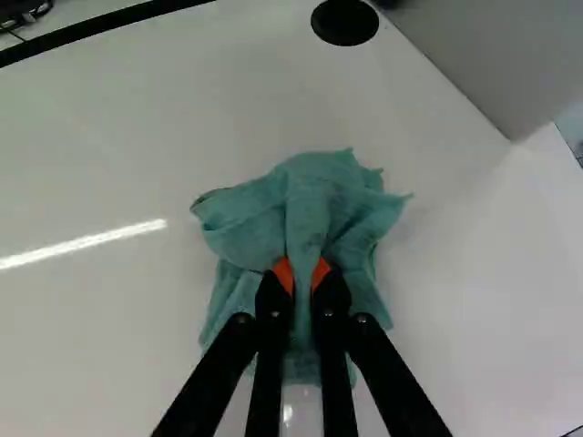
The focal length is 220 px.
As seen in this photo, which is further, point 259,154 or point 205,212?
point 259,154

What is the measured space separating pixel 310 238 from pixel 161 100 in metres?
0.259

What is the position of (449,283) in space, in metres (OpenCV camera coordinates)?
(0.140, 0.053, 0.201)

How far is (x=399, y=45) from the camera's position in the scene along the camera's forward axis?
27.3cm

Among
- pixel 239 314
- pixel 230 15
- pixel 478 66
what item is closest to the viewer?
pixel 239 314

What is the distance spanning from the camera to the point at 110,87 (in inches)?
10.30

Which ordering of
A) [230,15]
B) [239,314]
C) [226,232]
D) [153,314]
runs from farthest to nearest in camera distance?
[230,15] > [153,314] > [226,232] > [239,314]

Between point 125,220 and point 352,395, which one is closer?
point 352,395

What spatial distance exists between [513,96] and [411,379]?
10.87 inches

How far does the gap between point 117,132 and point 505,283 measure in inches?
17.19

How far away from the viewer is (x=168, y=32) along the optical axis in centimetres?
28.2

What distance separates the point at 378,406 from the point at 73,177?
0.346 meters

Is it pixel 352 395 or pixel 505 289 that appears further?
pixel 505 289

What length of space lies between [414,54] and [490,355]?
1.121ft

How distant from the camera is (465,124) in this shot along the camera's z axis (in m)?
0.245

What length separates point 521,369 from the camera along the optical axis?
18.1 cm

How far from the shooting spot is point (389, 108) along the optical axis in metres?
0.251

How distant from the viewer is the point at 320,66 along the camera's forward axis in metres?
0.266

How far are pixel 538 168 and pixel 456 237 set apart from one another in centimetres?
12.8

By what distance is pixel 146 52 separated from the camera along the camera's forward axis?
0.901 ft

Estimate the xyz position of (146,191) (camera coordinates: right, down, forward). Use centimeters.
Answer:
(-16.2, -3.7, 22.8)

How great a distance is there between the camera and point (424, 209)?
220 millimetres

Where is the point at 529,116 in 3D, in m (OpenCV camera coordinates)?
(0.224, -0.107, 0.204)
